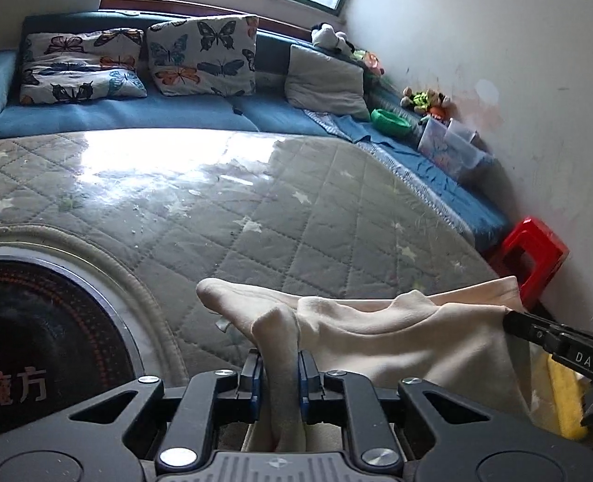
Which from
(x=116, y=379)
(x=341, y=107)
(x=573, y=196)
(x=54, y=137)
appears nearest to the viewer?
(x=116, y=379)

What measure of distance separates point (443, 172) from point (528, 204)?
0.565 meters

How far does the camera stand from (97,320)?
8.05 inches

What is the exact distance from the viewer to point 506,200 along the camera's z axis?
182.3 cm

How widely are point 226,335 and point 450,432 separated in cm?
19.1

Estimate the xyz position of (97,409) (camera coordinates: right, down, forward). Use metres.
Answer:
(-0.052, 0.043, 0.071)

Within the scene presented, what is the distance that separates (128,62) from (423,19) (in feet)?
6.726

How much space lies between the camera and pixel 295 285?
29.6 cm

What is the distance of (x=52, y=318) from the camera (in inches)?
7.49

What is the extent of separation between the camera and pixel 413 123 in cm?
208.4

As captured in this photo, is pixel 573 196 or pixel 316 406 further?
pixel 573 196

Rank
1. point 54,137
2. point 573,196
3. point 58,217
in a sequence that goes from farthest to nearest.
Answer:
1. point 573,196
2. point 54,137
3. point 58,217

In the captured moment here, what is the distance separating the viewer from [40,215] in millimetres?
250

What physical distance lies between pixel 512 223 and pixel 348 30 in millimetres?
2184

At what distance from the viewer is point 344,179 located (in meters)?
0.503

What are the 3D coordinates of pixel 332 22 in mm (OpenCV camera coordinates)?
(342, -2003, 2686)

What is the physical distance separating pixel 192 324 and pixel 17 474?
0.194m

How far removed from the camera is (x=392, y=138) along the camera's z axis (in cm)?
202.5

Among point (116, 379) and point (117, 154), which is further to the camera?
point (117, 154)

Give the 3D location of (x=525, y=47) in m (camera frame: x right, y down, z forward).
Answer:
(1.409, -1.229, 1.530)

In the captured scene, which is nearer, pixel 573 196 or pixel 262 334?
pixel 262 334

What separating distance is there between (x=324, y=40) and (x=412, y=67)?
685mm

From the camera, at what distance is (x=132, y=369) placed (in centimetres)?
18.8
